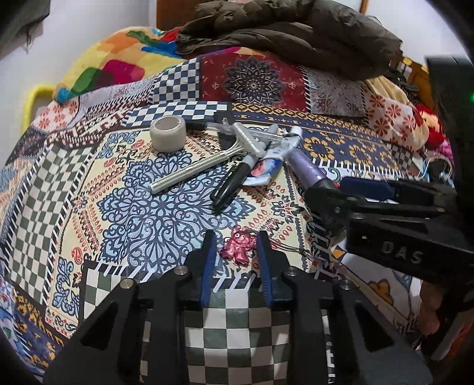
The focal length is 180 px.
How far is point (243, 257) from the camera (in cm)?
12.1
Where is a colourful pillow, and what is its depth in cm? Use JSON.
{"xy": [119, 62], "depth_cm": 31.5}
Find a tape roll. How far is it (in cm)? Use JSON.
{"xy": [168, 132], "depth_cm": 15.7}
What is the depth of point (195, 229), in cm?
13.1
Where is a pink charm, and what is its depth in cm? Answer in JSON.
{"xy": [237, 245], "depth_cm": 12.7}
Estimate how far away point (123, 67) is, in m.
0.320
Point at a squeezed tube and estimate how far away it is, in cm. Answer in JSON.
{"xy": [266, 165], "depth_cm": 16.2}
